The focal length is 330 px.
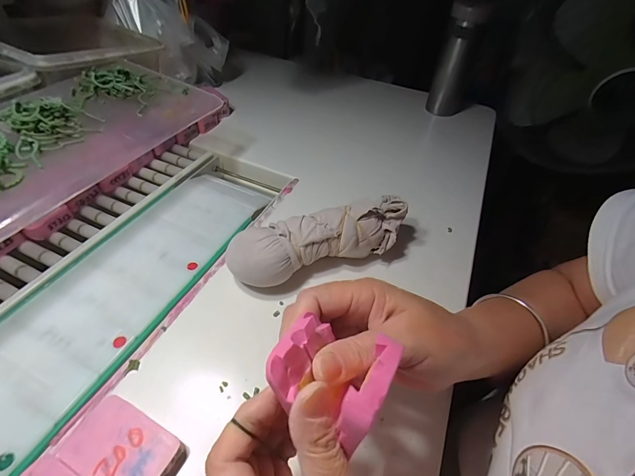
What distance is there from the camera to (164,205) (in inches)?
15.82

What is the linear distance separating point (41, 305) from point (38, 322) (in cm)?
1.7

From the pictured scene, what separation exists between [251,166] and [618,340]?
44.9 cm

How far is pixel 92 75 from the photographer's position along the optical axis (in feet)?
1.213

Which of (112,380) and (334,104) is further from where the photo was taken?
(334,104)

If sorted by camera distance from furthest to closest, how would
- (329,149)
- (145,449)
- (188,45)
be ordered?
(329,149) > (188,45) > (145,449)

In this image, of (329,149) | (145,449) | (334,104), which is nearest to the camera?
(145,449)

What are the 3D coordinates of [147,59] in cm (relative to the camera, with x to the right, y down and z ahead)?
(-27.0, -28.3, 51.7)

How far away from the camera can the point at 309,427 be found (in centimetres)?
14.0

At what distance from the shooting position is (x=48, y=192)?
27.9 centimetres

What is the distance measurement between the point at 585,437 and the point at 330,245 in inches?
9.13

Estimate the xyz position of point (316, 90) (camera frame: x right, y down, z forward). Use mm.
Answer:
(-2, -380, 837)

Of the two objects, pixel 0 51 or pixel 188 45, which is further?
pixel 188 45

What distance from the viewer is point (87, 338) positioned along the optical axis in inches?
11.07

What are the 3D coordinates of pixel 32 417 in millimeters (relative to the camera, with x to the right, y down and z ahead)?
(-209, 132, 239)

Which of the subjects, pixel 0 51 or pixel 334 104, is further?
pixel 334 104

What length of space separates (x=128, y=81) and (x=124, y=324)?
0.283 m

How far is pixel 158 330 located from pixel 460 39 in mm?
651

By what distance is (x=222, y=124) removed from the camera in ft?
1.904

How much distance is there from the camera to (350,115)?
882 mm

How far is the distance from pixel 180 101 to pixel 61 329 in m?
0.277

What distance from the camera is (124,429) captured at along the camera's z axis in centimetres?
23.3

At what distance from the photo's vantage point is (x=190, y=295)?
13.03 inches
